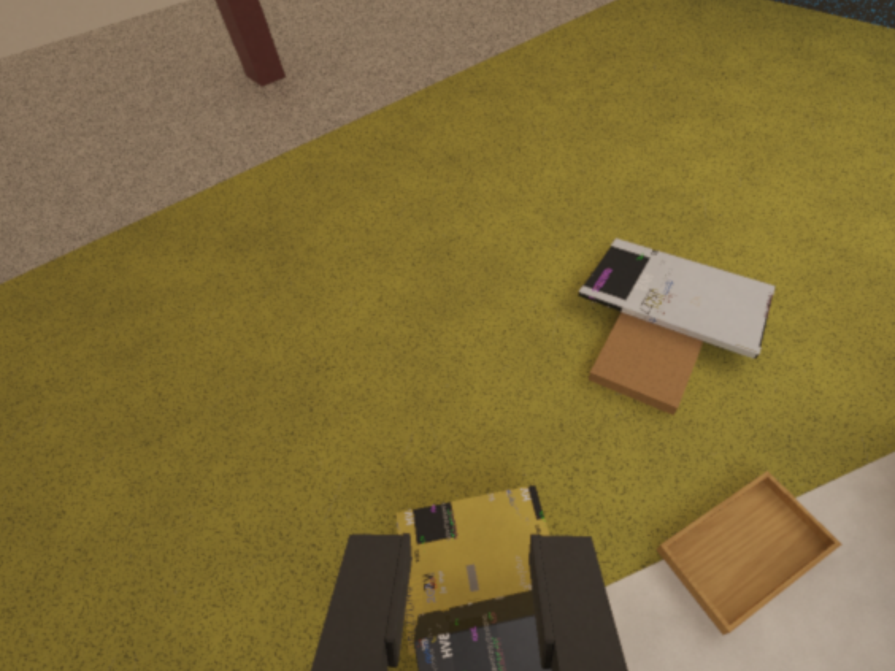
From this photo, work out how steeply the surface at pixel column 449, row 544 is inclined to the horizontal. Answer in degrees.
0°
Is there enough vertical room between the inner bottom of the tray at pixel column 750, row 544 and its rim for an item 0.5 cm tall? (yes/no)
Yes
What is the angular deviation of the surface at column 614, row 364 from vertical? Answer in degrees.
90°
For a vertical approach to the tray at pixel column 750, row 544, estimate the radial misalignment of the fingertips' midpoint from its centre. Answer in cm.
15.1 cm
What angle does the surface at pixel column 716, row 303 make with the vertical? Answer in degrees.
81°
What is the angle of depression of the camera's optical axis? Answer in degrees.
51°
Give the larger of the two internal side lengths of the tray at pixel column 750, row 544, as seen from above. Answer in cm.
8.0 cm
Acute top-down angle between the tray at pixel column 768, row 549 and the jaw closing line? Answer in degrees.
30°
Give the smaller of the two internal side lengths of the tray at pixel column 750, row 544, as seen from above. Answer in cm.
4.5 cm
